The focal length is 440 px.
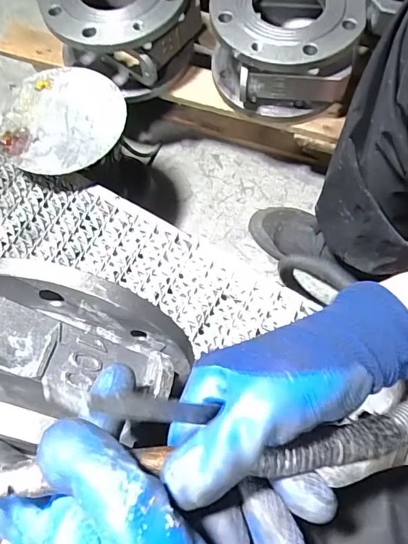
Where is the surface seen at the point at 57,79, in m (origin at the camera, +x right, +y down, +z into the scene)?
(-0.193, -0.254, 0.575)

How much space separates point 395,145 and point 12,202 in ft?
1.499

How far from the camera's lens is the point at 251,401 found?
0.201 metres

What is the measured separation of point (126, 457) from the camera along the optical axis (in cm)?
19.2

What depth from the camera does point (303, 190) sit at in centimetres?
79.3

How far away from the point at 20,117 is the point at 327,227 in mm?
425

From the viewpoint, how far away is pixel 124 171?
704 millimetres

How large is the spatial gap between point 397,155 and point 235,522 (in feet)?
1.125

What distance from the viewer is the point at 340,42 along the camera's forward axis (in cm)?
58.1

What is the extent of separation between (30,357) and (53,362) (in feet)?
0.047

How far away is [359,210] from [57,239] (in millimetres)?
367

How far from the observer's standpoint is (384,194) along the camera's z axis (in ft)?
1.550

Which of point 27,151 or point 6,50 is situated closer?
point 27,151

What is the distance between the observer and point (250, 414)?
0.198 metres

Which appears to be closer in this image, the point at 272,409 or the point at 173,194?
the point at 272,409

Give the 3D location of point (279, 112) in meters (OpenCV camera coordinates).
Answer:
(0.116, -0.243, 0.664)

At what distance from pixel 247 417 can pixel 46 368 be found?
0.139 meters

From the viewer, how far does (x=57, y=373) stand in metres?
0.273

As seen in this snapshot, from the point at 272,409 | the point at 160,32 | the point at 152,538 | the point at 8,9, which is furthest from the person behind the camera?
the point at 8,9

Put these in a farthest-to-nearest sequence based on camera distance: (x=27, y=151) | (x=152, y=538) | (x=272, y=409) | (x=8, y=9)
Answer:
1. (x=8, y=9)
2. (x=27, y=151)
3. (x=272, y=409)
4. (x=152, y=538)

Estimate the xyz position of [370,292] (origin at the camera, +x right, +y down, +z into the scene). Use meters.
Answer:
(0.090, 0.011, 0.237)

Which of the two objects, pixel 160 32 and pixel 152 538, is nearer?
pixel 152 538

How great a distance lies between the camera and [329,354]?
21.6cm
